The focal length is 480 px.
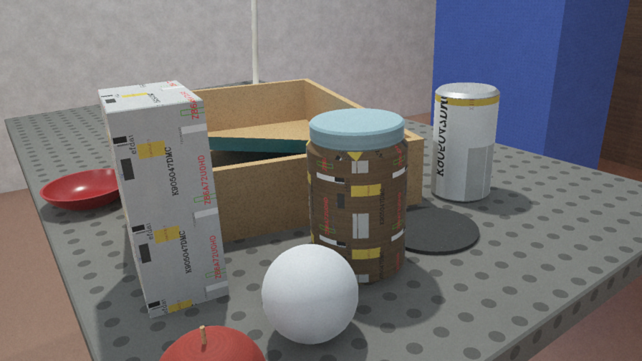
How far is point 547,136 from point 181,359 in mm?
2050

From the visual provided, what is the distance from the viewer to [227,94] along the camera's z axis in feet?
2.65

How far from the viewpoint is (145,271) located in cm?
34.9

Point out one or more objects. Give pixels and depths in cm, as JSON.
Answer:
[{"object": "jar", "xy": [360, 188], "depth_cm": 35.5}, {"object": "bowl", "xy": [82, 190], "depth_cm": 59.3}, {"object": "plate", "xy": [257, 145], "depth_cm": 55.7}, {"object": "ball", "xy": [309, 294], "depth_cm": 29.8}]

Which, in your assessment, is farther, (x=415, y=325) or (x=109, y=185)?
(x=109, y=185)

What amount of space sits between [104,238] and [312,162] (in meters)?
0.25

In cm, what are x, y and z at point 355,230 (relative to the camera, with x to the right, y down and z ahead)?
(2.7, 3.9, 36.9)

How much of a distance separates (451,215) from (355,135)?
0.20 m

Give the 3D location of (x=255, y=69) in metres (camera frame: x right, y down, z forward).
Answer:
(-0.137, -0.231, 0.999)

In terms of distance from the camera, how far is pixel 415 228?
471mm

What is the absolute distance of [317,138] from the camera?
14.20 inches

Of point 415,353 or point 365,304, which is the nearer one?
point 415,353

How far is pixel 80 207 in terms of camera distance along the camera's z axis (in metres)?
0.53

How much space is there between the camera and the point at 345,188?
0.36m

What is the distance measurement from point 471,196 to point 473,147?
0.06 metres

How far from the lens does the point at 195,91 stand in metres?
0.79

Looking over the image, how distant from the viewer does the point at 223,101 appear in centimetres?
81.1

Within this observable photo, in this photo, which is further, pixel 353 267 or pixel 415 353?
pixel 353 267
